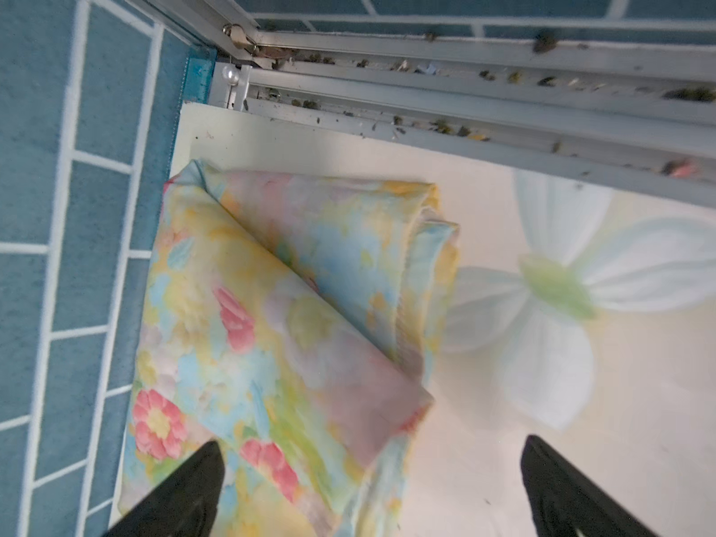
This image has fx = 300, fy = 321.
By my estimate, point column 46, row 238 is 21.3 cm from the camera.
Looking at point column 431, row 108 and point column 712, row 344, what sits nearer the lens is point column 712, row 344.
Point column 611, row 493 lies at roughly 10.4 cm from the camera.
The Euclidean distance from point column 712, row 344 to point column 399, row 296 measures 10.2 cm.
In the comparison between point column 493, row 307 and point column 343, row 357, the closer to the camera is point column 343, row 357.
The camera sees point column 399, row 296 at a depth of 11.4 cm.
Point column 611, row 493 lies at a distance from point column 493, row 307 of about 7.4 cm.
